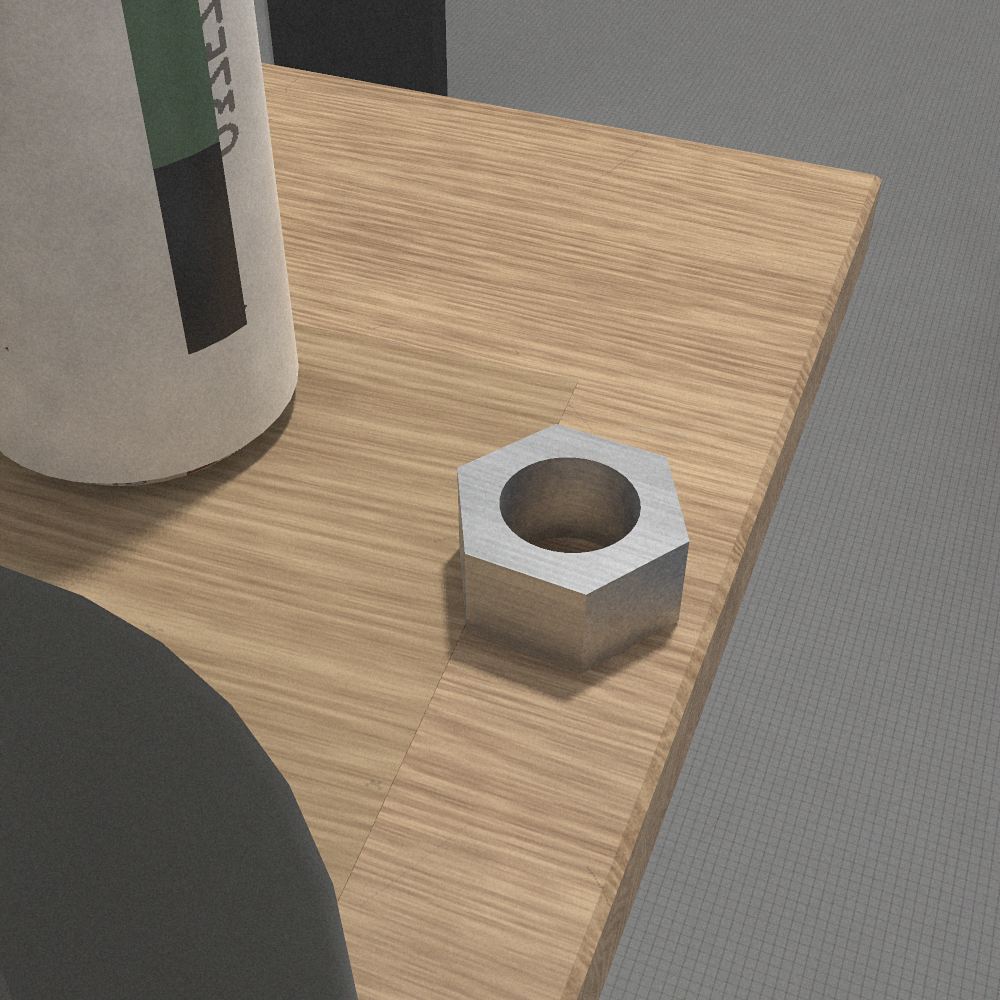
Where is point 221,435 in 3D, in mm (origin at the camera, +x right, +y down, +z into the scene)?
(-55, -13, 264)

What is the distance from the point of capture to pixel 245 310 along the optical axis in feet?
0.830

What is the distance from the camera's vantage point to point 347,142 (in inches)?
14.86

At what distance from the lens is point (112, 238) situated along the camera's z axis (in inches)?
8.91

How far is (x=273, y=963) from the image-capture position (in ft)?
0.573

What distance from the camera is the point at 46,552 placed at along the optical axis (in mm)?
256

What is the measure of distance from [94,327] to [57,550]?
0.152 feet

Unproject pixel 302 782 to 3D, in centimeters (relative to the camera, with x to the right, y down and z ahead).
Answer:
(-3.2, 4.6, 21.7)

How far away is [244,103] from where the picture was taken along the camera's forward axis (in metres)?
0.233

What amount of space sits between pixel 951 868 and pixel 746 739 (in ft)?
0.765

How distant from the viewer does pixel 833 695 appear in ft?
4.725

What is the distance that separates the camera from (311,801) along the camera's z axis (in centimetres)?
21.4

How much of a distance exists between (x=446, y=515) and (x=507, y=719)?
5.2 cm

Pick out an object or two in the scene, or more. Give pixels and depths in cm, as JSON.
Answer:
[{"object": "nut", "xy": [570, 589], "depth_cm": 22.1}]

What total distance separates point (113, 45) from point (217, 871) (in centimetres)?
12.5

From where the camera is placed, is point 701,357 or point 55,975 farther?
point 701,357

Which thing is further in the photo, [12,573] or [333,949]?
[12,573]

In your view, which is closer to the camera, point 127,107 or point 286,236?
point 127,107
